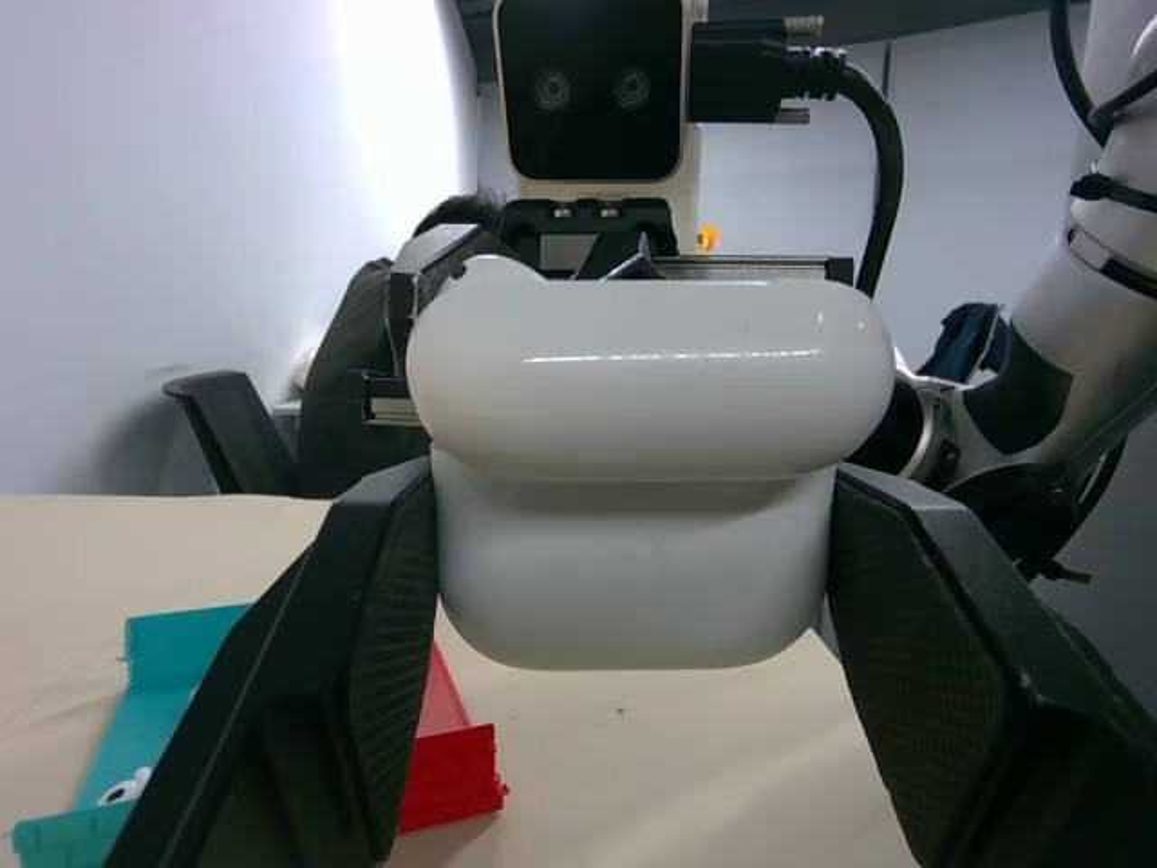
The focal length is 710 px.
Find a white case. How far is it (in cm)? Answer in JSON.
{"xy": [642, 478], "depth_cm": 8.1}
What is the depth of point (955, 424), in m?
0.316
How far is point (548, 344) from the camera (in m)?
0.075
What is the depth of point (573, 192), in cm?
17.8
